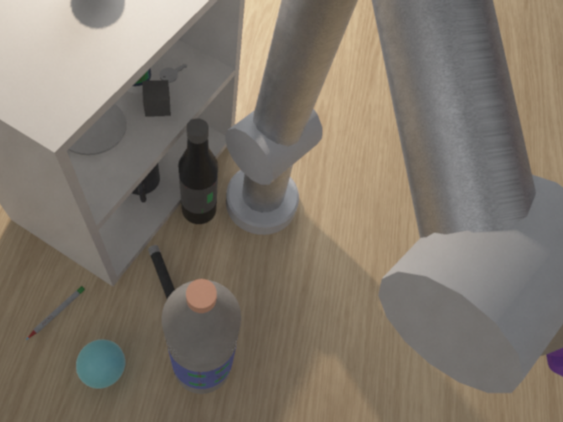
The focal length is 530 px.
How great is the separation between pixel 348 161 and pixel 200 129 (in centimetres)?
37.2

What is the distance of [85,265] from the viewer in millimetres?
811

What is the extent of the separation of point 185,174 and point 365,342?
1.251 feet

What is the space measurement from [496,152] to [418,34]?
0.09 m

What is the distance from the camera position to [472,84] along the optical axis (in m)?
0.32

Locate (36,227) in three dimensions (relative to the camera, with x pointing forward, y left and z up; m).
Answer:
(0.792, 0.377, -0.025)

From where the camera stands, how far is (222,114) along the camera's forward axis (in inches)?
36.34

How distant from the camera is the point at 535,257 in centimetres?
30.0

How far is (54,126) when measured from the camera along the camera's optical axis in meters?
0.51

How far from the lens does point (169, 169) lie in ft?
3.02

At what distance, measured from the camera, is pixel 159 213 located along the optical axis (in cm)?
87.8

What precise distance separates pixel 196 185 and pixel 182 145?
0.20 metres

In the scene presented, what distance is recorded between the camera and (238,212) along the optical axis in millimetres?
874

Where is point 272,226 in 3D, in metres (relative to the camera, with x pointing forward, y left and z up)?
(0.873, 0.015, -0.026)

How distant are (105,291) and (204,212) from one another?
20.0 cm

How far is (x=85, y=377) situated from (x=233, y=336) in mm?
267

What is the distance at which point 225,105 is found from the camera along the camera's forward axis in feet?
2.95

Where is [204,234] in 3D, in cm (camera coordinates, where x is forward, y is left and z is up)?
(88.5, 13.0, -3.9)
